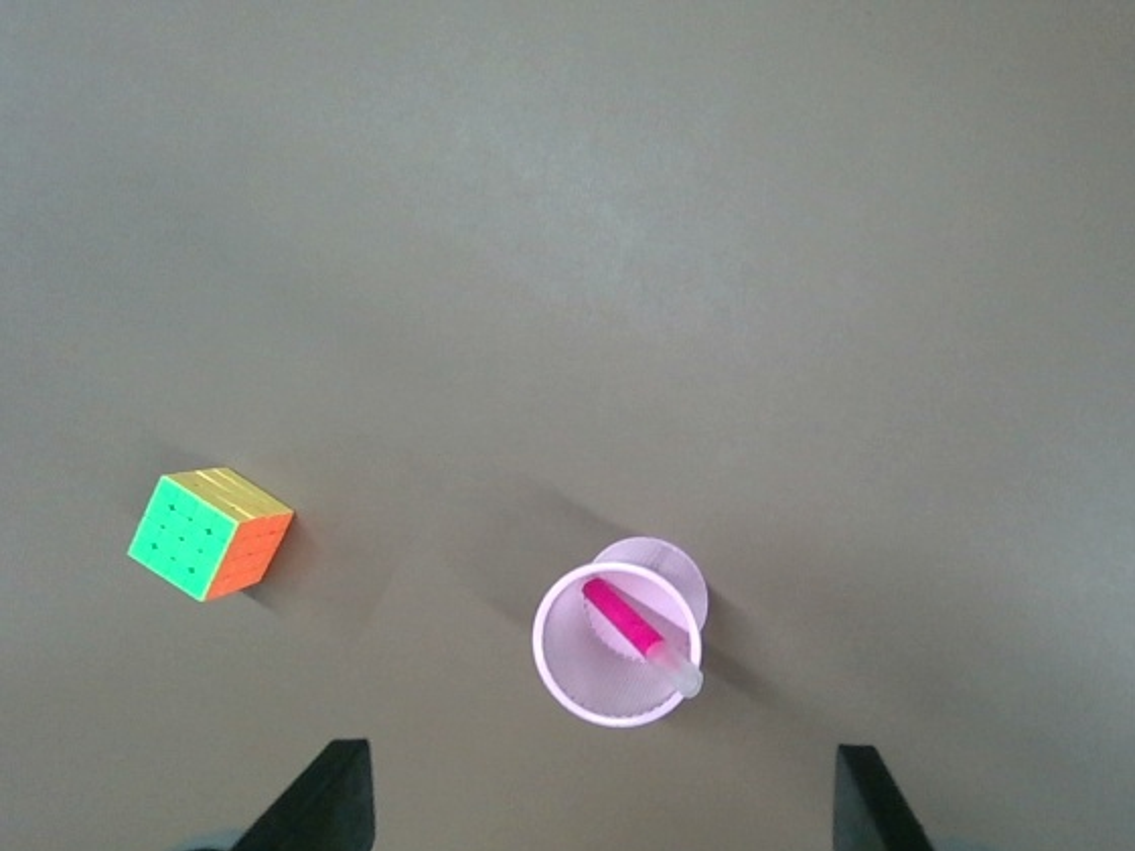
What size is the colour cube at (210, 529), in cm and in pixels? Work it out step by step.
True size ≈ 8.3 cm
Edges: (181, 589), (238, 475)
Size in pixels = √((238 - 181)² + (589 - 475)²) = 127 px
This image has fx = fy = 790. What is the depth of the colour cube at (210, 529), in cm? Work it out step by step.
Depth = focal length × true size / size in pixels = 790 × 8.3 / 127 = 51.6 cm
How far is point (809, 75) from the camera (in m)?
0.453
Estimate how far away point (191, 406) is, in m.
0.536
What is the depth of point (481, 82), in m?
0.481
